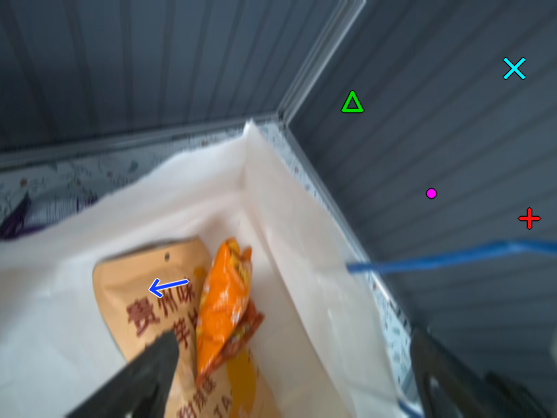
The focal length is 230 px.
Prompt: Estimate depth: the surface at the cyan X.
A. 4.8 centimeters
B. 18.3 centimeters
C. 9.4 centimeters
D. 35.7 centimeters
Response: D

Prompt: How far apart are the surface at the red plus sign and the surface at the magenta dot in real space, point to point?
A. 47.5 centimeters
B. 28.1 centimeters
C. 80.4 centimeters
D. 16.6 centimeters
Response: D

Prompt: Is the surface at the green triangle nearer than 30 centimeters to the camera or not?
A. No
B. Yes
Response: A

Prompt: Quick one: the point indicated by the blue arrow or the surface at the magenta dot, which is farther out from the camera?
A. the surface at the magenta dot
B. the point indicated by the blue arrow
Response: A

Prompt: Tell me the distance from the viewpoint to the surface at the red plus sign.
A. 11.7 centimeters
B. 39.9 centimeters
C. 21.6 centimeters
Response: B

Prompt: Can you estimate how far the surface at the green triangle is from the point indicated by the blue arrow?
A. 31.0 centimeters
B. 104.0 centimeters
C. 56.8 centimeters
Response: C

